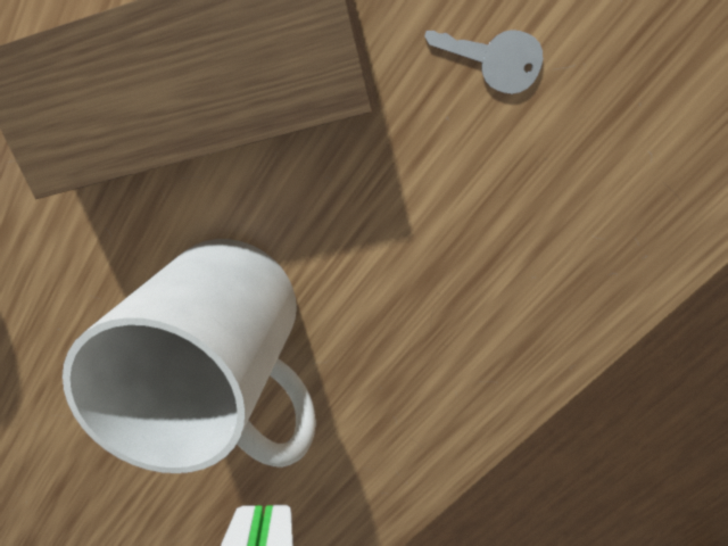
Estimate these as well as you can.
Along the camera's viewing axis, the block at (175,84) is 20.5 centimetres out.
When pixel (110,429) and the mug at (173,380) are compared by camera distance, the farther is the mug at (173,380).
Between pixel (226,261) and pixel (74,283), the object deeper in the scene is pixel (74,283).
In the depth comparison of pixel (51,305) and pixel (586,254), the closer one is pixel (586,254).
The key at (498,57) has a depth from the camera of 21.9 centimetres.
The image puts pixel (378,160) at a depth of 24.4 centimetres.
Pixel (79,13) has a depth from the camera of 23.1 centimetres.
